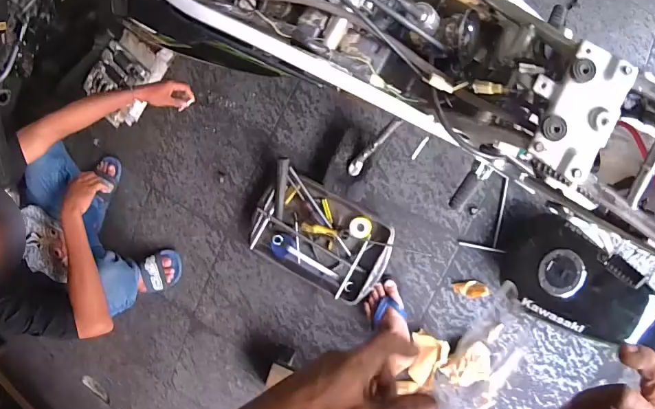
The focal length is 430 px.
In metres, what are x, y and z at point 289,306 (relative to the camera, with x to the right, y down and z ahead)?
(-0.112, 0.286, 1.169)

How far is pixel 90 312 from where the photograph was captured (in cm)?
77.9

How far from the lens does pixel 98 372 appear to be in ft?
4.351

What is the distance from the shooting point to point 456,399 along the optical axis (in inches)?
42.40

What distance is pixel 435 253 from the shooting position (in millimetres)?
1091

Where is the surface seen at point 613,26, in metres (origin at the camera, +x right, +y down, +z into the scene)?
(0.817, -0.514, 0.942)

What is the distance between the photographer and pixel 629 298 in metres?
0.828

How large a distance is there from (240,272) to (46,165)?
2.020ft

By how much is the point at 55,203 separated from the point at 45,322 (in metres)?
0.337

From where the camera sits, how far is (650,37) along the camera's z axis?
90.2 centimetres

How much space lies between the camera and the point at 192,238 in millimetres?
1207

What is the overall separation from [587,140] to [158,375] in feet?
4.501

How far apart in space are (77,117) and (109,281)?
475 millimetres

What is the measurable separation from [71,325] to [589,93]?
1.020 metres

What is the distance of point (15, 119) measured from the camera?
1.271 meters

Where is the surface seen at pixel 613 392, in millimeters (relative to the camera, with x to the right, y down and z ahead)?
(161, 117, 189)

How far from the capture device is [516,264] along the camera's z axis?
97.5cm
